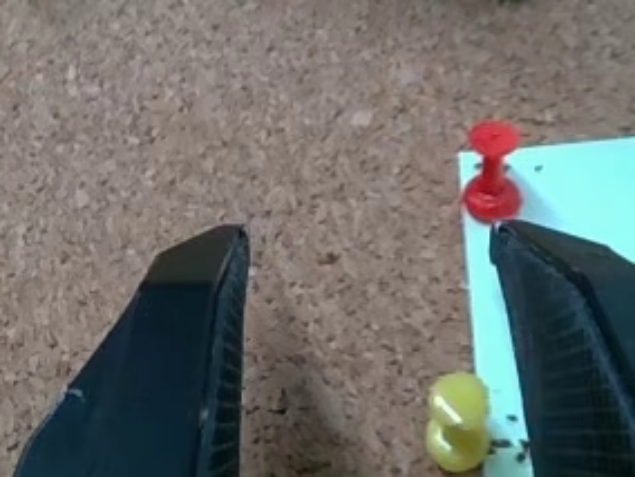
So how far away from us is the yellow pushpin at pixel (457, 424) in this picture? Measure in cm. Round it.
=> About 10 cm
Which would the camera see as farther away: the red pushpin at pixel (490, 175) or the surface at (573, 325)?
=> The red pushpin at pixel (490, 175)
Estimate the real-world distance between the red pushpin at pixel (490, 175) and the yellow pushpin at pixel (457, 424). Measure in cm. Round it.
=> About 4 cm
